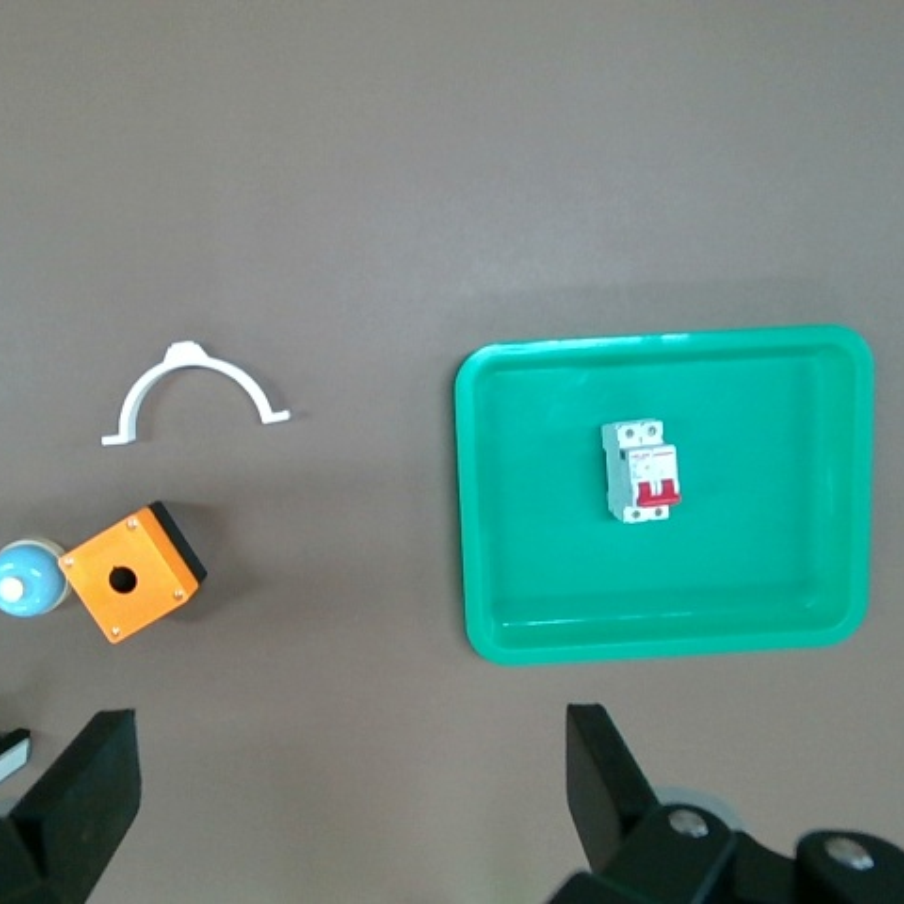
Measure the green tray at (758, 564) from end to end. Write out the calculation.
True span ≈ 33.5 cm
Edge pixels: (459, 507), (869, 484)
Span in pixels = √((869 − 459)² + (507 − 484)²) = 411 px
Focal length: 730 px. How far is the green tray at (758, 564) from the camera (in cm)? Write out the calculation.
Distance = focal length × true span / span in pixels = 730 × 33.5 / 411 = 59.5 cm
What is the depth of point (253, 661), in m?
0.630
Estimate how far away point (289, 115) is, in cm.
57.1
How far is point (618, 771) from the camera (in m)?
0.120
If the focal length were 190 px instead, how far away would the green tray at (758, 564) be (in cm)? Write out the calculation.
Distance = focal length × true span / span in pixels = 190 × 33.5 / 411 = 15.5 cm
